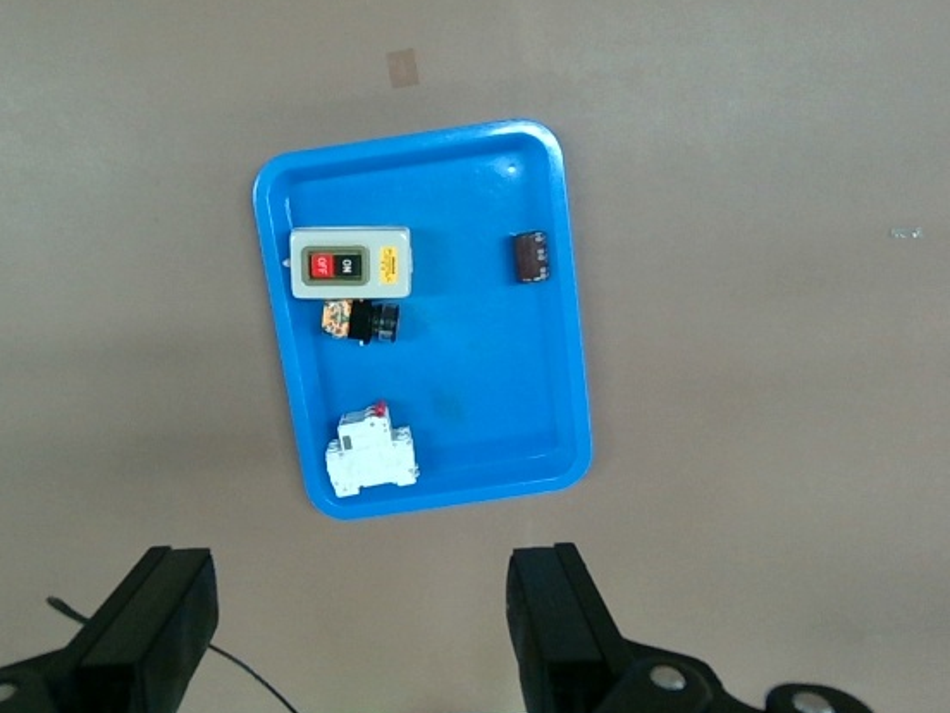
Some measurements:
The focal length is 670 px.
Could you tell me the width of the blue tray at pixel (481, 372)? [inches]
around 10.3 in

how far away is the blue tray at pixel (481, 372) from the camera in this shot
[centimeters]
around 62.1 cm

